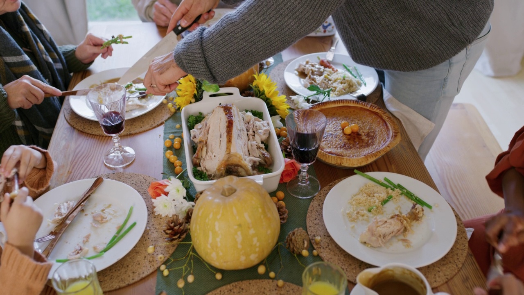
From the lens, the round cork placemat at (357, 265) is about 99.5 cm away.
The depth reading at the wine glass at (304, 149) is 109.4 cm.
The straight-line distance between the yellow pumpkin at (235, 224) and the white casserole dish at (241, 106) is 46.4 cm.
